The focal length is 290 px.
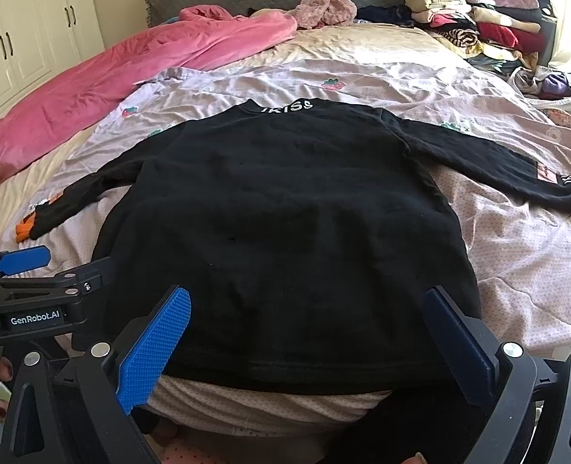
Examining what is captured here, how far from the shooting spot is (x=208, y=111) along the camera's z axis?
1.759ft

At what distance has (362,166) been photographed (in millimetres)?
348

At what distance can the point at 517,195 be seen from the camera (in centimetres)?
26.9

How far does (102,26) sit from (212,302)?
10.485ft

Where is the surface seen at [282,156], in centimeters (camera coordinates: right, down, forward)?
(-0.4, -10.5, 39.1)

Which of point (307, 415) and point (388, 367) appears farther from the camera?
point (307, 415)

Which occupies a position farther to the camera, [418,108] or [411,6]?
[411,6]

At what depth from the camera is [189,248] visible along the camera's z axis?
0.289 metres

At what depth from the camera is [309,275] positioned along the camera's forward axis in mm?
253

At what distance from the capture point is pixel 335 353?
0.218 metres

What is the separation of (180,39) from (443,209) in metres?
1.122

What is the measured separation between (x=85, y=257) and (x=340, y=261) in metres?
0.310

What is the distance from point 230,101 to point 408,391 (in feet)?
1.941

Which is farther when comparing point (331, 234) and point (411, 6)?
point (411, 6)

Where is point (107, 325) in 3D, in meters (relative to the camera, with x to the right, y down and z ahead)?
(-0.196, 0.106, 0.257)

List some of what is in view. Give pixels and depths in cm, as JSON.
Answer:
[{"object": "pink blanket", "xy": [124, 81], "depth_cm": 77.9}, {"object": "bed", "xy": [356, 44], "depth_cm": 95.5}]

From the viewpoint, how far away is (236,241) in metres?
0.288

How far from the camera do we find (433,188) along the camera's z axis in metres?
0.290
